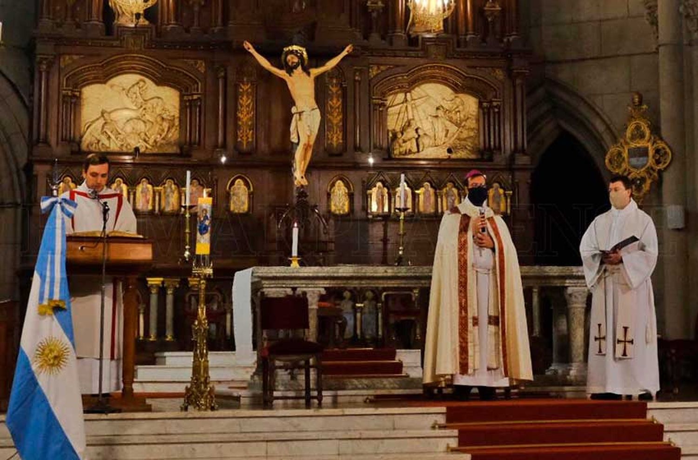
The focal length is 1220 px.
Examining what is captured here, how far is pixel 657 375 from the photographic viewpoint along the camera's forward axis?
34.8 feet

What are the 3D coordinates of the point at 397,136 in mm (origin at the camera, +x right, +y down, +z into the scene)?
(707, -1370, 17938)

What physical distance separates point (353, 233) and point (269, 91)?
2381mm

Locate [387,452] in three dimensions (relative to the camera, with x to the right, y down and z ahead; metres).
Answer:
(0.29, 1.66, 9.10)

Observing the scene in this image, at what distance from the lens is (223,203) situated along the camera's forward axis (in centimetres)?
1719

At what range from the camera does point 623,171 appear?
57.7 feet

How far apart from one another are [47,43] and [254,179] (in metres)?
3.43

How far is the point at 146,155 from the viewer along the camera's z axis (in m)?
17.1

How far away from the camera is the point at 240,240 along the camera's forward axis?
17125mm

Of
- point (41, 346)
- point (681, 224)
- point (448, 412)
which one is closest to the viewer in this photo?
point (41, 346)

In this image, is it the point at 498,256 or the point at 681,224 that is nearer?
the point at 498,256

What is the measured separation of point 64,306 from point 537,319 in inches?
245

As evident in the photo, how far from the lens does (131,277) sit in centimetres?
938

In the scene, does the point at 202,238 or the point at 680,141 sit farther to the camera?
the point at 680,141

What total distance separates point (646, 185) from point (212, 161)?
6101 millimetres

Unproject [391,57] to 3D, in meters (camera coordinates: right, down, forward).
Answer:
(0.62, -2.54, 17.94)

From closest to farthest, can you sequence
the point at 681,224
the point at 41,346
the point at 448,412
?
the point at 41,346, the point at 448,412, the point at 681,224

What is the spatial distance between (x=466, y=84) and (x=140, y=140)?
15.9ft

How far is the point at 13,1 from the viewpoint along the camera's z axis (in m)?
18.0

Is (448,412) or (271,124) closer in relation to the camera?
(448,412)

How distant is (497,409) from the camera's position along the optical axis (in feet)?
31.8

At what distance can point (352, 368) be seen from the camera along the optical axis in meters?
11.9

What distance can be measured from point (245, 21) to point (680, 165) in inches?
253
